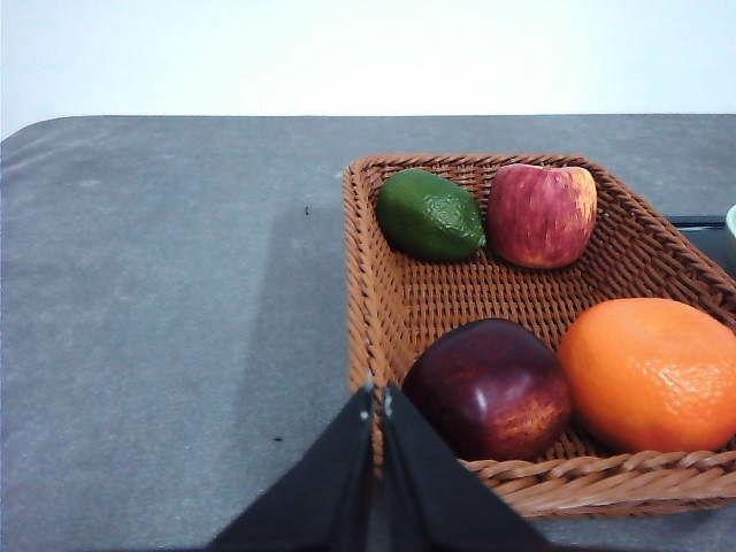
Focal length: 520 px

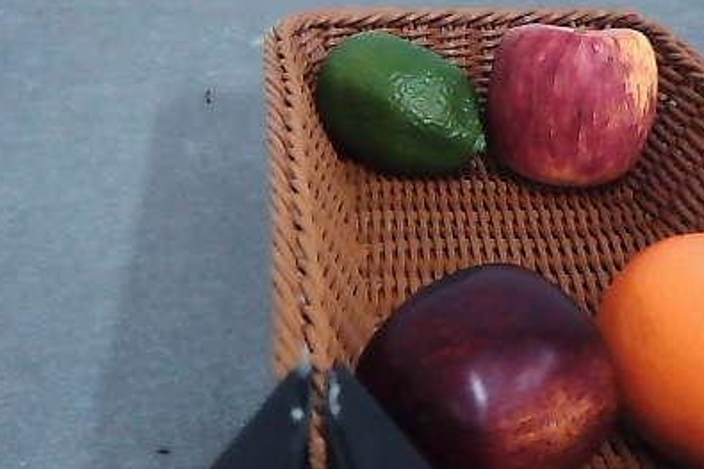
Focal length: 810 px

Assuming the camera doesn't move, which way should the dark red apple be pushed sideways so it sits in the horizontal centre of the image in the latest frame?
left

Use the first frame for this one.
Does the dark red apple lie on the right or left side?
right

